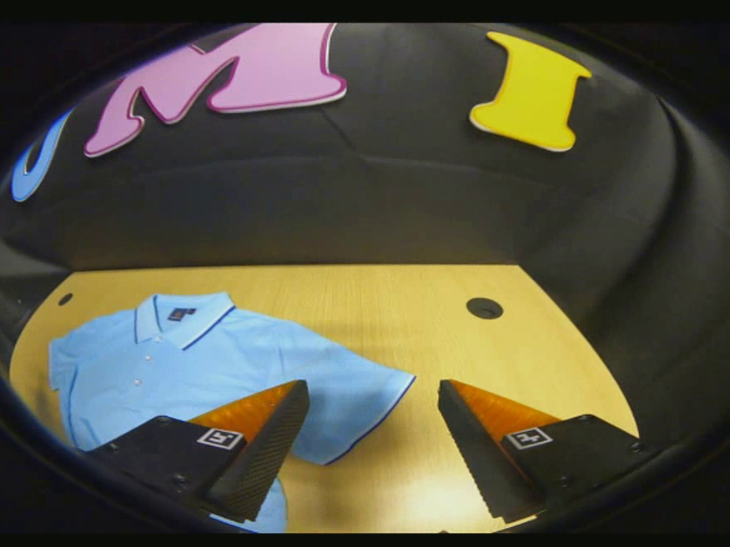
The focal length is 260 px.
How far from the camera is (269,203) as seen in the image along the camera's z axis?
0.340 meters

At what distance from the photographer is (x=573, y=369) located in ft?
0.720

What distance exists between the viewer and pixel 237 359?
25.1 cm

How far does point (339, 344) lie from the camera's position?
28.8 cm

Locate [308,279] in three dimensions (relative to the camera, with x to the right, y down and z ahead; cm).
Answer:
(-9.2, 1.1, 40.5)

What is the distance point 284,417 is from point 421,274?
363 mm

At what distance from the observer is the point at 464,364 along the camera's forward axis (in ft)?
0.838

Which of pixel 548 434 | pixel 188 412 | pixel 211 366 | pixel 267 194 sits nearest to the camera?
pixel 548 434

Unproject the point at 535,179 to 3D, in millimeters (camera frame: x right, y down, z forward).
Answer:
(269, -180, 303)

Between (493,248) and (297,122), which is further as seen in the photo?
(493,248)

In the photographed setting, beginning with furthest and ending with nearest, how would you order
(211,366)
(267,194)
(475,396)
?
1. (267,194)
2. (211,366)
3. (475,396)

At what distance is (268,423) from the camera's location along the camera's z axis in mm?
85

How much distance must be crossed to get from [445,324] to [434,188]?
21.8cm

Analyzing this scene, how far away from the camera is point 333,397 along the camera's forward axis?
0.212 m

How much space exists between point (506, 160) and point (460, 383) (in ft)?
1.111

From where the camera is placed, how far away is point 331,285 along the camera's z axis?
0.393 metres

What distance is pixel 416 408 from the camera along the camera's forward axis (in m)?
0.210

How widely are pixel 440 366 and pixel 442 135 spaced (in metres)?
0.321

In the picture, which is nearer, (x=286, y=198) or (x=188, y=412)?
(x=188, y=412)

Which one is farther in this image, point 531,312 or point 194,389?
point 531,312

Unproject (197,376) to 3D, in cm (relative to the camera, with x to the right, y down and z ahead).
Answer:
(-19.9, 13.0, 21.7)

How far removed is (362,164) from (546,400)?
0.402m

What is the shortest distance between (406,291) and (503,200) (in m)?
0.235
